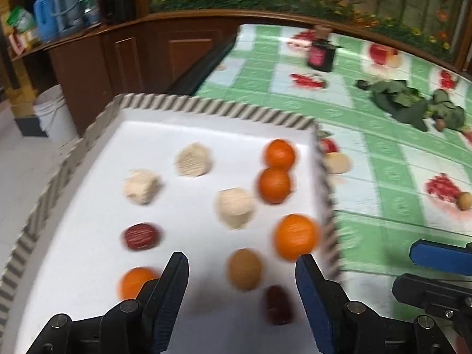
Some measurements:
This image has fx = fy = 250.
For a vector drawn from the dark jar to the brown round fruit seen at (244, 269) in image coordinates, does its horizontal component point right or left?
left
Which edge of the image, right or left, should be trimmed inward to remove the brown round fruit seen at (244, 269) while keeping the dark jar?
left
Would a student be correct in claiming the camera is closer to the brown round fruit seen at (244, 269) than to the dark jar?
yes
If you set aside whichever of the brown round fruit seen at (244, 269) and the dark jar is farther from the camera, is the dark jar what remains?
no
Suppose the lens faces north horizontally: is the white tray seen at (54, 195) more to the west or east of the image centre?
west
